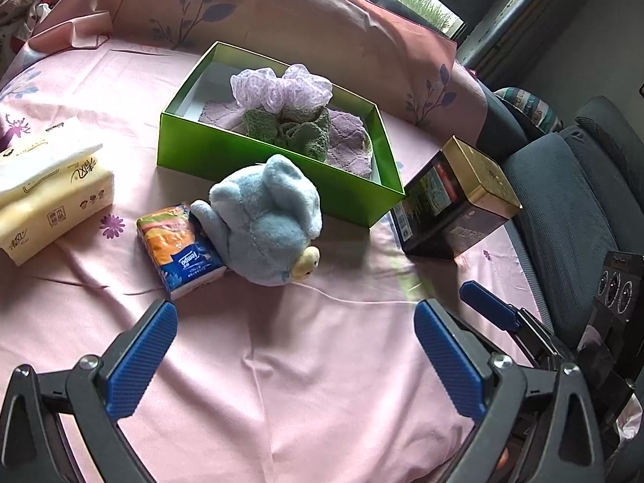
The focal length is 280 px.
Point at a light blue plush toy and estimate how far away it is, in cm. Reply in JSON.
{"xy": [268, 221], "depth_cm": 21.1}
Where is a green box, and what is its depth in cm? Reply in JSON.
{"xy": [236, 147], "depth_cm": 25.8}
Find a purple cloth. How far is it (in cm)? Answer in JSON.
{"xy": [349, 140], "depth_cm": 38.6}
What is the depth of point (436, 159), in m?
0.329
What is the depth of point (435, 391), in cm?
25.3
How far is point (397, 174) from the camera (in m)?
0.329
